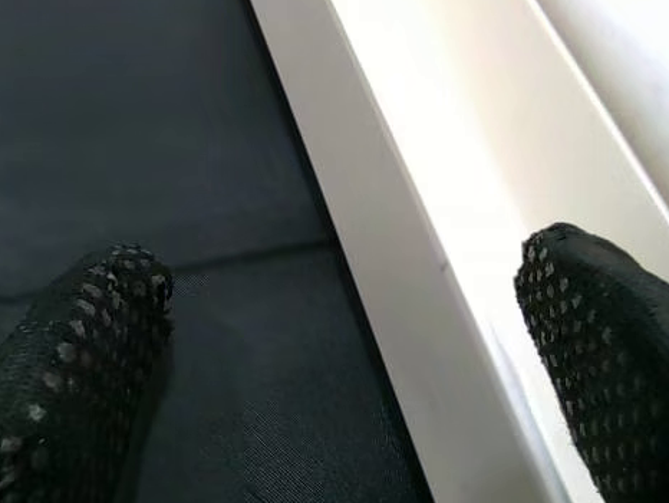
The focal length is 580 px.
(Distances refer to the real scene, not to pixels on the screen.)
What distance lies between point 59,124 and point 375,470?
0.106 metres

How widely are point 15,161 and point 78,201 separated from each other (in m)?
0.017

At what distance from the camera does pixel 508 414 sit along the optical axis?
0.268 ft

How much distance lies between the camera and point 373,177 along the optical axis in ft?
0.349

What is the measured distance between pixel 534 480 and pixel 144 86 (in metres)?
0.126

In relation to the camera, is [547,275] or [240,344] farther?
[240,344]

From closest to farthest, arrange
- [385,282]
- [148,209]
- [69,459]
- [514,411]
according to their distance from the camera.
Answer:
[69,459] < [514,411] < [385,282] < [148,209]

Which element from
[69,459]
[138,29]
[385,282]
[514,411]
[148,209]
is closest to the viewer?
[69,459]

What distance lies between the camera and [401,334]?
104 mm

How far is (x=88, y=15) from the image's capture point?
0.505 feet

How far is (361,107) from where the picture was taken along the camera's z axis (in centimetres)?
10.8

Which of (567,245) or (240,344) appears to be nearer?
(567,245)

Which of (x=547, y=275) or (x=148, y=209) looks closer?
(x=547, y=275)

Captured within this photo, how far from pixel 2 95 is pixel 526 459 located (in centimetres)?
13.5

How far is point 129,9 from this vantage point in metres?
0.160

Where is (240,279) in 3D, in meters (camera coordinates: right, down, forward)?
(-0.021, 0.006, 0.127)

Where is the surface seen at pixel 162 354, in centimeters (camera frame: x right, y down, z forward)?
(-3.4, 2.0, 11.2)

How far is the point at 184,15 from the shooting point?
0.539ft

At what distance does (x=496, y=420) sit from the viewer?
0.275ft

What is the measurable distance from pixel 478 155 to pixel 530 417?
0.317 ft

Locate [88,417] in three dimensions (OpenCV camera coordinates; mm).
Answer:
(-29, 19, 65)

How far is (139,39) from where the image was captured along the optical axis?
0.155 m

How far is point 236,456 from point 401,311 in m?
0.041
